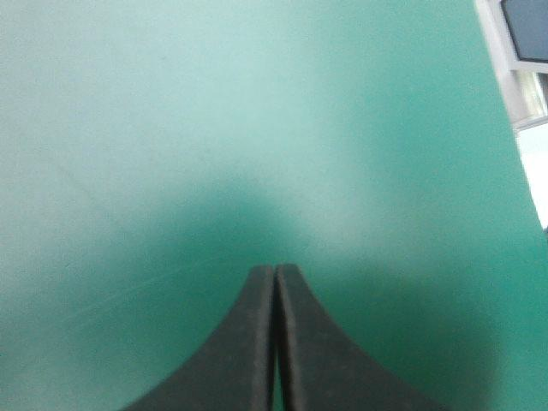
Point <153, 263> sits 26.5 centimetres from the camera.
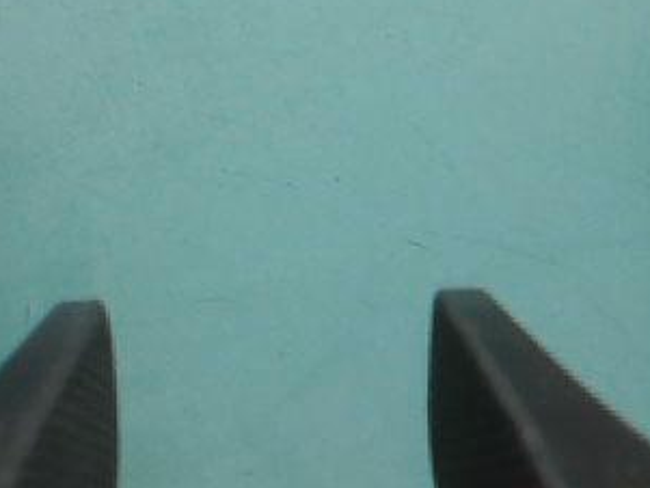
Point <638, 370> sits 29.4 centimetres from the camera.
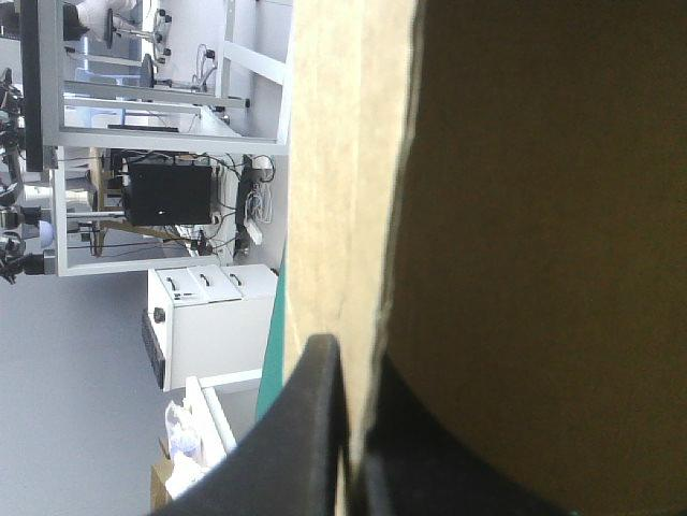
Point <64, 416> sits 280.7 centimetres from the camera.
